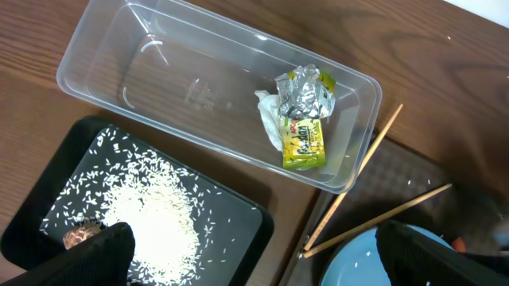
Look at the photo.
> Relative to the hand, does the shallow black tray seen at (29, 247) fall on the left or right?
left
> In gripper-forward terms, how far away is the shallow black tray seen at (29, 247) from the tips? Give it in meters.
0.153 m
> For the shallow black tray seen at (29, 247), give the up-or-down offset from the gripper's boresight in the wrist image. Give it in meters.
down 0.179 m
